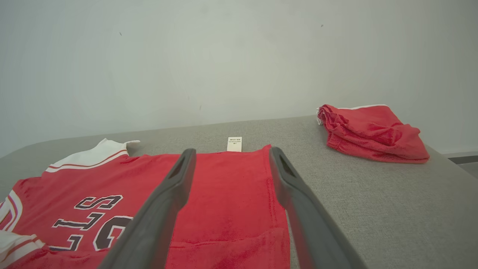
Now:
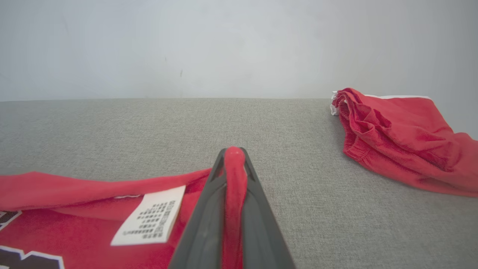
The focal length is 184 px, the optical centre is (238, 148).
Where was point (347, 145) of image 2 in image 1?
[328, 140]
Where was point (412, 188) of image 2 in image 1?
[373, 161]
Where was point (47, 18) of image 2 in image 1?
[98, 74]
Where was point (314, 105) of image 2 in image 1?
[305, 119]
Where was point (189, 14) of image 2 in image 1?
[206, 65]
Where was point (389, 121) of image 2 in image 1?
[347, 120]
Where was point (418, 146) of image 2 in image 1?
[369, 133]
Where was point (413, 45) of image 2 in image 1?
[377, 68]
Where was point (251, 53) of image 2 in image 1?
[254, 88]
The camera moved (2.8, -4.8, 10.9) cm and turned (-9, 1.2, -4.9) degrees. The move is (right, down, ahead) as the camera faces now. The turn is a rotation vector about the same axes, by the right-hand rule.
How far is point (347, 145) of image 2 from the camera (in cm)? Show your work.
In image 1: (328, 140)
Lens distortion: small
With the camera's turn undone = (328, 140) rotated by (9, -1.2, 4.9) degrees = (326, 119)
Disparity in y = 119 - 145 = -26 px
Pixels from centre = 119 - 148 = -29 px
Depth = (focal length * move down - pixels from centre * move ahead) / disparity = (184 * (-4.8) - (-29) * 10.9) / (-26) = (-883.2 - (-316.1)) / (-26) = -567.1 / (-26) = 21.8 cm
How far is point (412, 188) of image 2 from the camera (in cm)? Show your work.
In image 1: (373, 161)
Lens distortion: too large to triangulate
Depth ~ 18.4 cm
